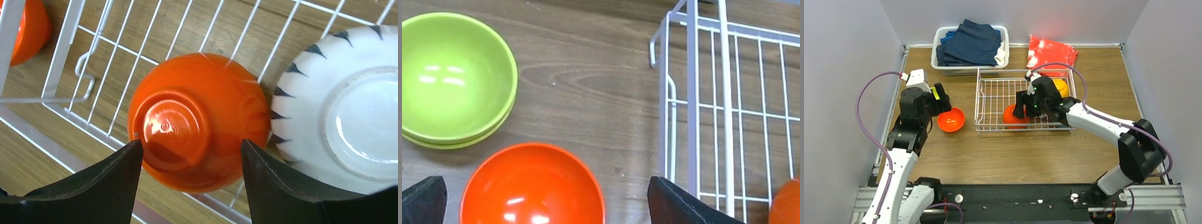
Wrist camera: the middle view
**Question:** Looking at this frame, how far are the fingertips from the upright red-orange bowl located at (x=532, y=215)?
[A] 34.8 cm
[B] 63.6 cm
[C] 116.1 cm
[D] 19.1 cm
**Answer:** D

